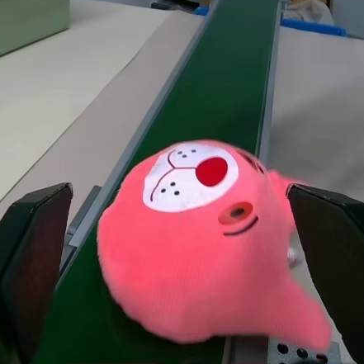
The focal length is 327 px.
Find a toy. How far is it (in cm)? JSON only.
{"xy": [206, 239], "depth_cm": 13.0}
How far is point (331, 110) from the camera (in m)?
0.385
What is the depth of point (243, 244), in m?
0.125
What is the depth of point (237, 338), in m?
0.138
